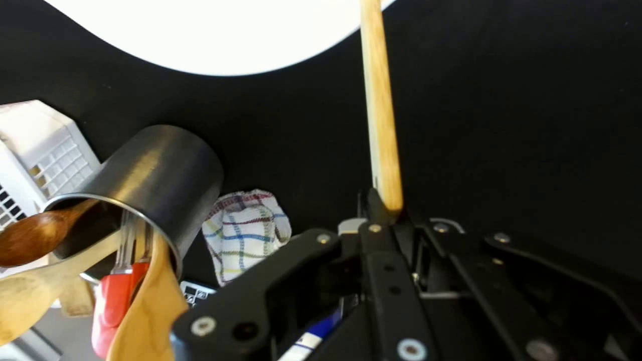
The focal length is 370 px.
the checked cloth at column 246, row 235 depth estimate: 53 cm
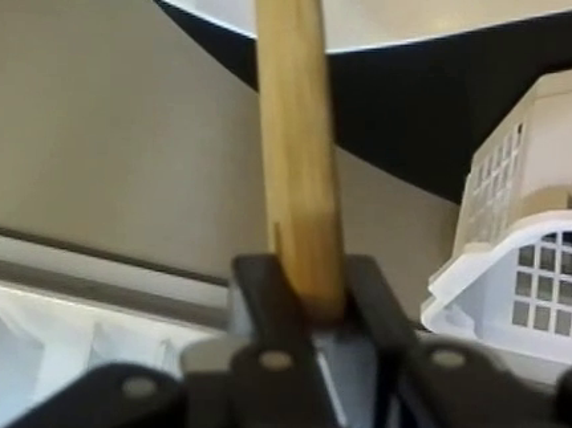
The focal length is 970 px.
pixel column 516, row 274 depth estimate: 67 cm
